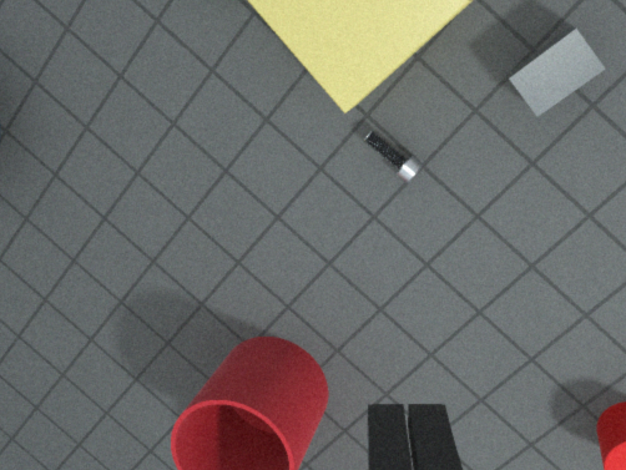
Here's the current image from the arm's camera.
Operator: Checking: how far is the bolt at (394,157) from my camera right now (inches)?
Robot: 15.7 inches.
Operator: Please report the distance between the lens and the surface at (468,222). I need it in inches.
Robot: 16.2 inches.
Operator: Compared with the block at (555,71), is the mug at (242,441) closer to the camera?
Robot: No.
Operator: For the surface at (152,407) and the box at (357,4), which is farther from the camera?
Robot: The surface at (152,407).
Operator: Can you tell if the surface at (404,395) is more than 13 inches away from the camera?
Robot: Yes.
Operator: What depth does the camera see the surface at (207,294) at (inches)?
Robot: 18.9 inches.
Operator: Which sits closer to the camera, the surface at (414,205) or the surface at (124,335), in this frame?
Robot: The surface at (414,205).
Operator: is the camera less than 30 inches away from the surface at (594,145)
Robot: Yes.
